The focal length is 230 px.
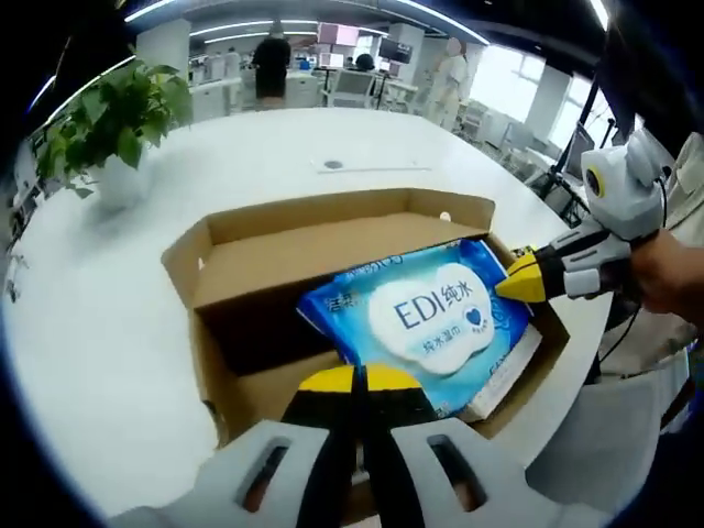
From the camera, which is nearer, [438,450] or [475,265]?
[438,450]

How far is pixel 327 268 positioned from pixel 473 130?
16.016 ft

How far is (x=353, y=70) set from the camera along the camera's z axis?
6.036ft

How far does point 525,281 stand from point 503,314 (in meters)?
0.033

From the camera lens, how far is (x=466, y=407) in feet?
0.433

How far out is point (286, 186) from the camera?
37.6 centimetres

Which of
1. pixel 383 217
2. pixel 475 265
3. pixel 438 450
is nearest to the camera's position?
pixel 438 450

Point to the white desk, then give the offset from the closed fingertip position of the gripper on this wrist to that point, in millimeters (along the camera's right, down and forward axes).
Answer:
[253,154], offset (-243, -297, 327)

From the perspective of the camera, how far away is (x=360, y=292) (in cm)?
13.8

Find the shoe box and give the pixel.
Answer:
[330,274]

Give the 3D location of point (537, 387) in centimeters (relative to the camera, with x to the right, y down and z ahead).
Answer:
(13.8, 9.8, 12.1)

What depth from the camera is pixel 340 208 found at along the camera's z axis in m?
0.305

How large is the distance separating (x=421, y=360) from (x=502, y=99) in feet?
17.585

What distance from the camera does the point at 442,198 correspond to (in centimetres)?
29.6

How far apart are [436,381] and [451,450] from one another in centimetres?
7.5

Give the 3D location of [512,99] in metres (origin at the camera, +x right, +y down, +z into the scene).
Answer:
(3.033, -3.246, 3.018)

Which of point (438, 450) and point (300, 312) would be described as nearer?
point (438, 450)

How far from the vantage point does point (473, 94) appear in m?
3.539

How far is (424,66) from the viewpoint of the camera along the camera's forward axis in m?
2.724
